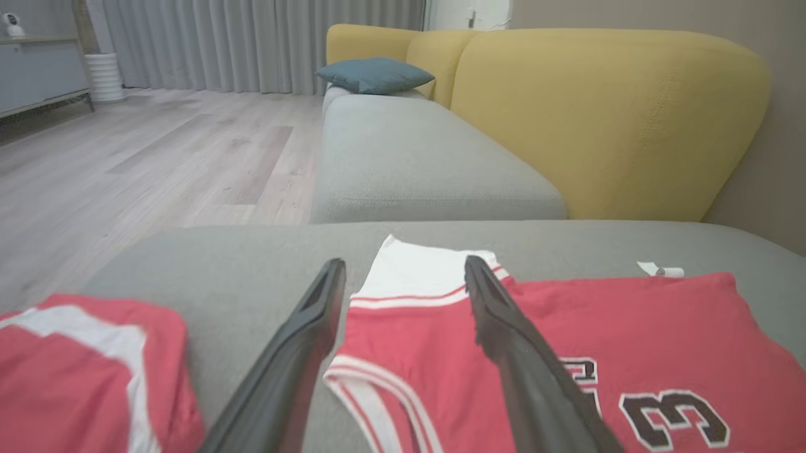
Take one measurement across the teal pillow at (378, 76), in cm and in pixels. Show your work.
Actual size ≈ 62.9 cm
Edges: (318, 76), (432, 76)
Apparent size = 432 - 318 = 114 px
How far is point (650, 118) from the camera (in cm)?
56.0
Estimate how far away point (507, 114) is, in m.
1.009
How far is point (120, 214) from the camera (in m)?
1.066
